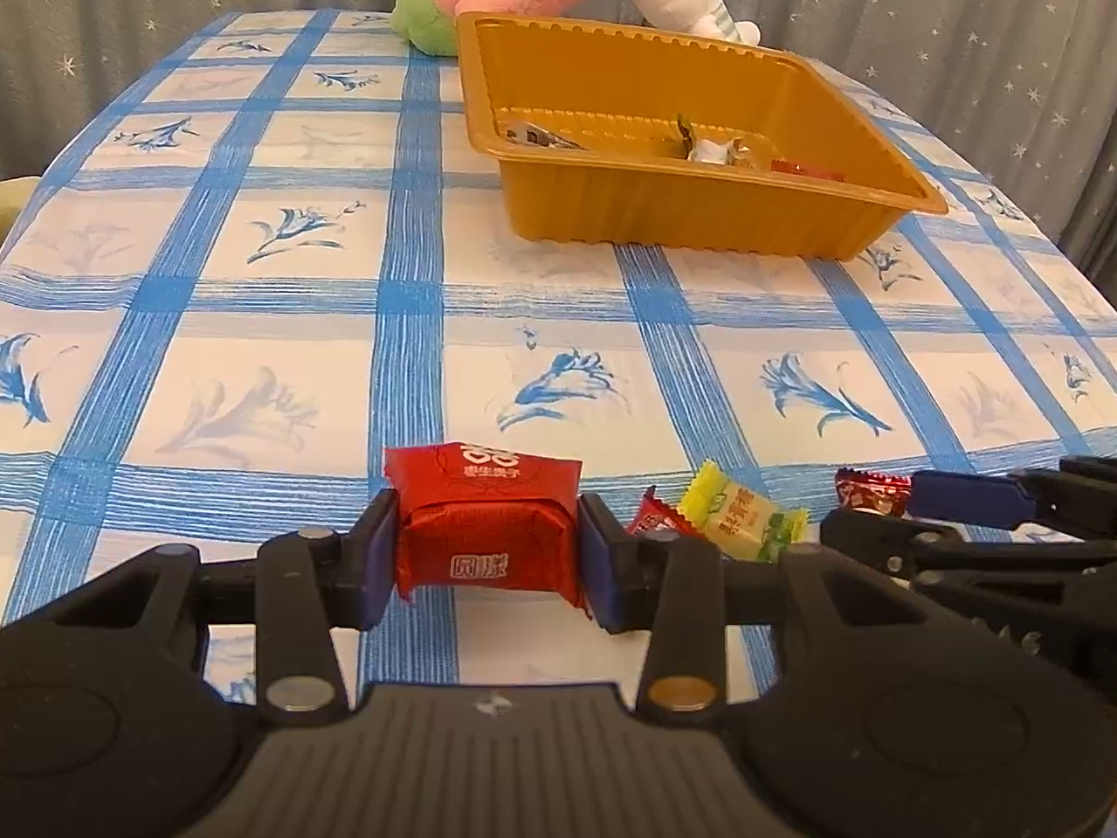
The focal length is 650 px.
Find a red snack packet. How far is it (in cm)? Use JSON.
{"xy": [487, 515], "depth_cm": 13.2}
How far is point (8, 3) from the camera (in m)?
0.602
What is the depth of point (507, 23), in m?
0.401
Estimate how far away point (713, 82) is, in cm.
43.3
